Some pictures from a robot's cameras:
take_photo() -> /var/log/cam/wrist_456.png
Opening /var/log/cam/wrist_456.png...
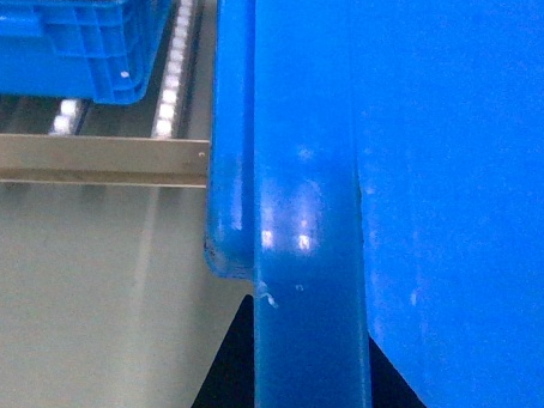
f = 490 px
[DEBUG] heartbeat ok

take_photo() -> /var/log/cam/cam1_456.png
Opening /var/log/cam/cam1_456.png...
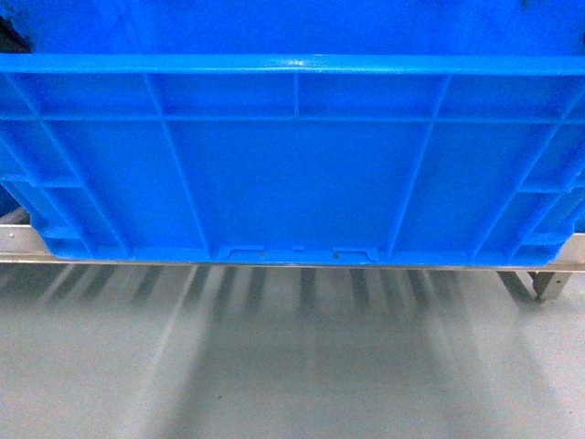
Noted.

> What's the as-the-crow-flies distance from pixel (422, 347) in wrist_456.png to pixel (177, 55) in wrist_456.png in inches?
~31.9 in
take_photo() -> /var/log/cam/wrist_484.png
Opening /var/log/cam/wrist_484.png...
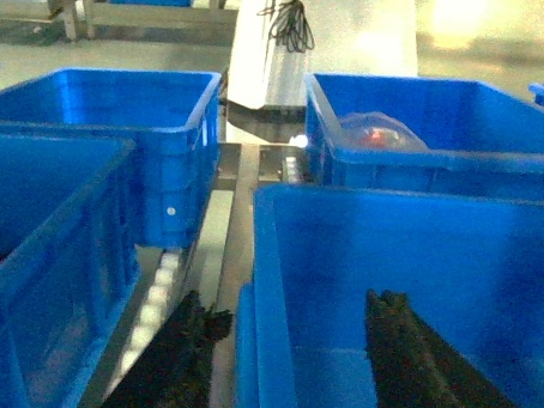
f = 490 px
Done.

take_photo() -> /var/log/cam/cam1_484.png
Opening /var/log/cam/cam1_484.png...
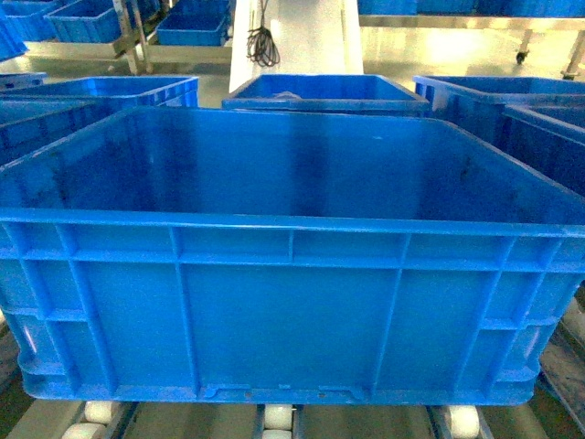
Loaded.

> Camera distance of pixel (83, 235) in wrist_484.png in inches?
I'd say 15.6 in.
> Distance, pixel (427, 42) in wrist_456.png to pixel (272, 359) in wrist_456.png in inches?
~9.4 in
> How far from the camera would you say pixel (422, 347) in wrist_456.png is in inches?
About 8.8 in from the camera.
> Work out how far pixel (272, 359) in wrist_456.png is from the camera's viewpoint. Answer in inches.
The camera is 2.6 in from pixel (272, 359) in wrist_456.png.
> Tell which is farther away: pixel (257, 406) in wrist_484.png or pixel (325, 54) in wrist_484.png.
Looks like pixel (325, 54) in wrist_484.png.
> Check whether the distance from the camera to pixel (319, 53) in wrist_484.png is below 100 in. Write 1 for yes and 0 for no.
1
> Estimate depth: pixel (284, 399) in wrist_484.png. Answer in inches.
It's 7.7 in away.
